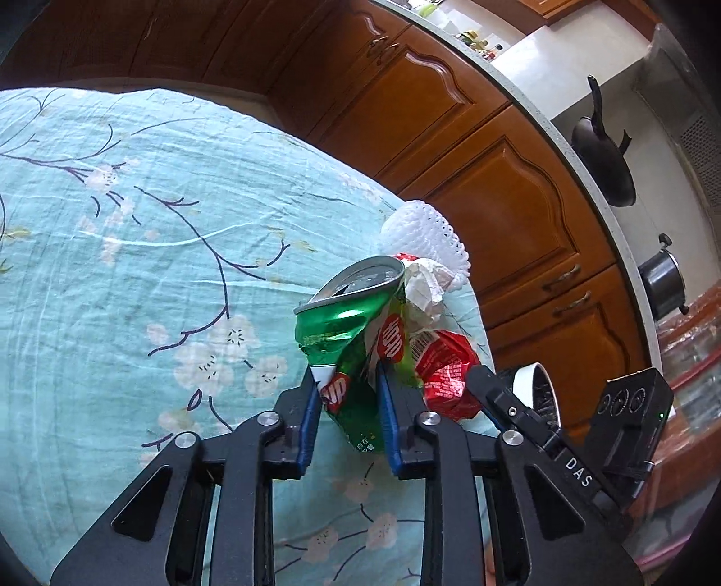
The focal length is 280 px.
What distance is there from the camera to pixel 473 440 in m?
0.070

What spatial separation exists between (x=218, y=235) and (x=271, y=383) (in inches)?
3.38

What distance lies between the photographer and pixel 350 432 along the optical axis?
0.356ft

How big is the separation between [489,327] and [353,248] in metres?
0.583

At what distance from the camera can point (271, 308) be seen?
5.75 inches

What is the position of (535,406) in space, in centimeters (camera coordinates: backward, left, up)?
(-37.1, -32.7, -19.2)

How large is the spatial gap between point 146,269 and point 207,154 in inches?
3.97

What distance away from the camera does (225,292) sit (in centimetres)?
13.1

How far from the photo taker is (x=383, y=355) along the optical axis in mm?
108

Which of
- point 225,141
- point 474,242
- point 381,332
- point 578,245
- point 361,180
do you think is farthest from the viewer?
point 474,242

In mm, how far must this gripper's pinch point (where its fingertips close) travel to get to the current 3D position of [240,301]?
63

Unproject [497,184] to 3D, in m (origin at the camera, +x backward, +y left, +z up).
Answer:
(-0.564, -0.366, 0.269)

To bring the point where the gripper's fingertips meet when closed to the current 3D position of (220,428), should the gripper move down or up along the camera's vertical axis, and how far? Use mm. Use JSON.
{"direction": "down", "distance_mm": 22}

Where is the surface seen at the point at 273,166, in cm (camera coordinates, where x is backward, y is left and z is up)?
(-19.7, 5.7, 10.2)

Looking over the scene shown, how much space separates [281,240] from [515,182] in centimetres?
61.7

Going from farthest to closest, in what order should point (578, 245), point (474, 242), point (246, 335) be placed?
point (474, 242), point (578, 245), point (246, 335)

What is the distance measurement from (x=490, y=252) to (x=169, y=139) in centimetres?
67.4

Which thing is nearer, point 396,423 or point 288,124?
point 396,423

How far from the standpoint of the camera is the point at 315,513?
0.342 ft

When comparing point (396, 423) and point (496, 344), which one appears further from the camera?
point (496, 344)

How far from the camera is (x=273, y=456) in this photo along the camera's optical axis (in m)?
0.068

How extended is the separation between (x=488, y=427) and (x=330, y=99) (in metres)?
1.068

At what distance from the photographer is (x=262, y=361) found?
0.423 feet

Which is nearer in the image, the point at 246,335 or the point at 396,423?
the point at 396,423

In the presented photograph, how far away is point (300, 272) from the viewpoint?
170mm

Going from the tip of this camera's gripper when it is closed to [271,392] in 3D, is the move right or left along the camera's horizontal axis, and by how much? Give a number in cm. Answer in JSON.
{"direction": "left", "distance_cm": 3.6}

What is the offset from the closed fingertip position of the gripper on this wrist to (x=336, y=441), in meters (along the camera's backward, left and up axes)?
(-0.002, 0.005, -0.042)
